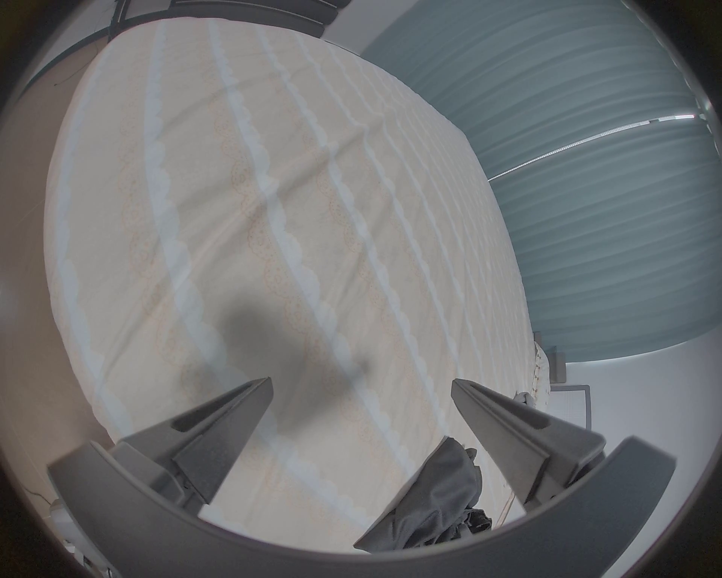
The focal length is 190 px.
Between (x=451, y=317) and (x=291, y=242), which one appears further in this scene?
(x=451, y=317)

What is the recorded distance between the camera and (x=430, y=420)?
0.204 metres

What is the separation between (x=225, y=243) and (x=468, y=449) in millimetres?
405

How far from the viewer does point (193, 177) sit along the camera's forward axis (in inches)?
3.72

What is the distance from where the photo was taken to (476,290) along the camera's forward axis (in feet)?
1.171

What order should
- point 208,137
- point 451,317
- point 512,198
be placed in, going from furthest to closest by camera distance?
point 512,198, point 451,317, point 208,137

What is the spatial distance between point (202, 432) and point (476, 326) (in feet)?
1.293

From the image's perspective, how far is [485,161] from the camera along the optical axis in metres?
1.080

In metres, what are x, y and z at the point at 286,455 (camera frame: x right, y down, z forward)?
(-0.051, 0.113, 0.104)

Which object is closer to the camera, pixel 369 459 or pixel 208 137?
pixel 208 137

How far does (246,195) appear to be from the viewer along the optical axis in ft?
0.389

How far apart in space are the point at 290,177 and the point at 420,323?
198 millimetres

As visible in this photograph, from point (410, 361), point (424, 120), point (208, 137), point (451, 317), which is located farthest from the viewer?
point (424, 120)

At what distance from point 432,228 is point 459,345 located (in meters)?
0.182

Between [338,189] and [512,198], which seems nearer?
[338,189]

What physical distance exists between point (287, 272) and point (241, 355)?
0.062 meters

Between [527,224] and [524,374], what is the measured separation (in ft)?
3.408

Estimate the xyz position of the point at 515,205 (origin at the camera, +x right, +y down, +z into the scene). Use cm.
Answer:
(109.4, -59.3, 108.3)

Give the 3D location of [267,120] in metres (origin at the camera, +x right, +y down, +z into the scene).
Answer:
(-0.085, -0.155, 0.133)

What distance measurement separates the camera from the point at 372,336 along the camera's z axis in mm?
171

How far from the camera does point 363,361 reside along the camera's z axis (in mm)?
159

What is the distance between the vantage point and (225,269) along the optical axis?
10.6 centimetres

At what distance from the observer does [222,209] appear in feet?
0.352
